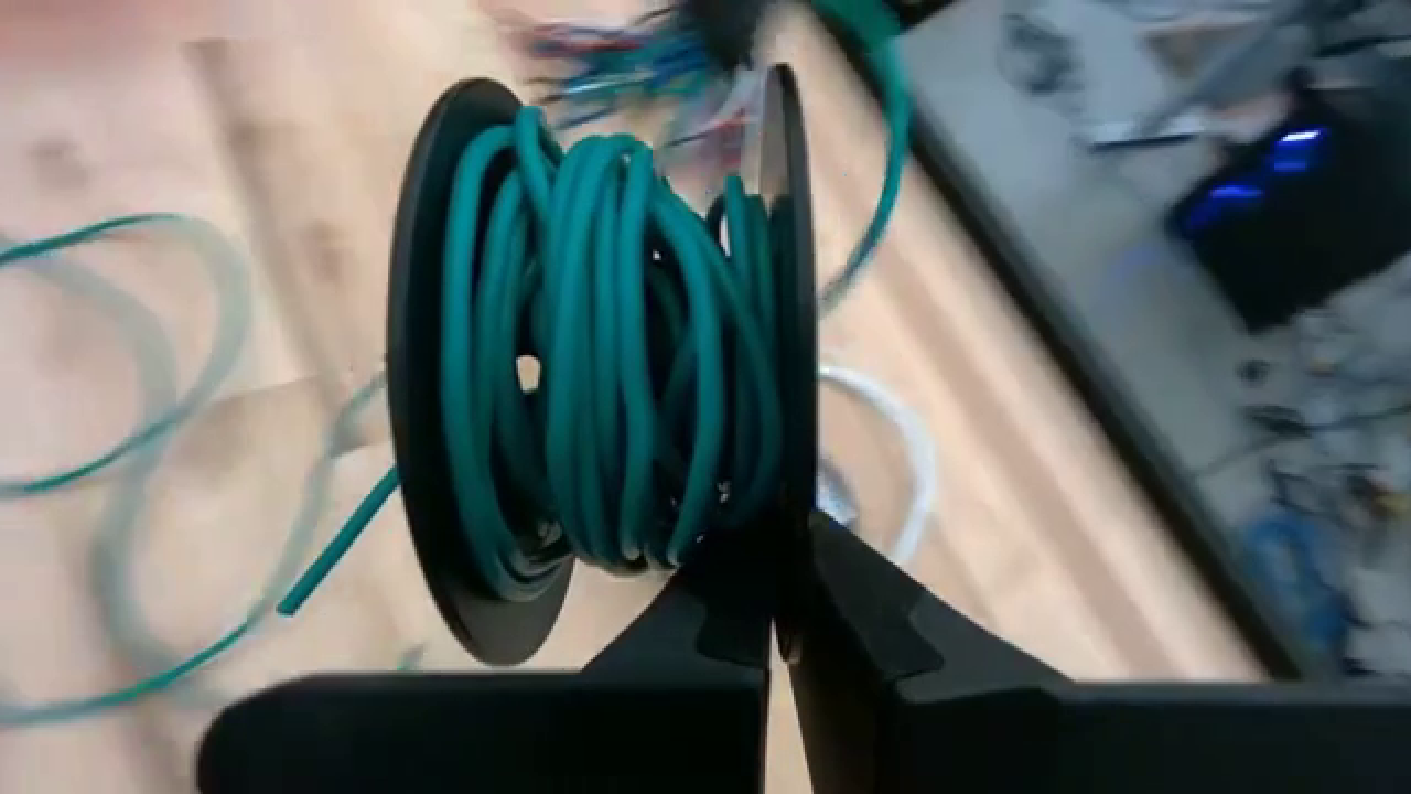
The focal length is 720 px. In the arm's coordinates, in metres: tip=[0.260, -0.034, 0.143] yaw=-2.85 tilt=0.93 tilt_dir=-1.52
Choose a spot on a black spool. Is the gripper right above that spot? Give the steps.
Black spool: pixel (419, 380)
Spot straight below the gripper: (593, 684)
Offset right in the image ≈ -0.053 m
Offset up in the image ≈ 0.005 m
Image right, in the arm's axes = (cos(yaw), sin(yaw)) = (cos(-2.85), sin(-2.85)) = (-0.958, -0.287)
Image up, in the arm's axes = (-sin(yaw), cos(yaw)) = (0.287, -0.958)
Move = offset right · image right + offset up · image up = -0.053 · (-0.958, -0.287) + 0.005 · (0.287, -0.958) = (0.052, 0.010) m
Goal = tip + move = (0.260, -0.034) + (0.052, 0.010) = (0.312, -0.024) m
Distance to move = √(0.052² + 0.010²) = 0.053 m
Lined up (within 0.02 m)? 0.053 ≥ 0.02, so no
